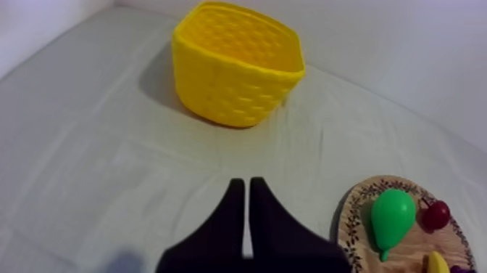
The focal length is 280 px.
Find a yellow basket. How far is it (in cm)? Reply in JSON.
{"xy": [239, 87], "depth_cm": 36.3}
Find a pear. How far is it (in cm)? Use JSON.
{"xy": [391, 218], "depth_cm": 32.3}
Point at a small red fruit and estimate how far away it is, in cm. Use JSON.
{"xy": [436, 215], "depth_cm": 36.1}
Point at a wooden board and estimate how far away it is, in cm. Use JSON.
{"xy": [361, 200], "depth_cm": 38.5}
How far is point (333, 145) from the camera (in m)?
0.48
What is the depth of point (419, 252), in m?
0.34
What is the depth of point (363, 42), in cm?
61.9
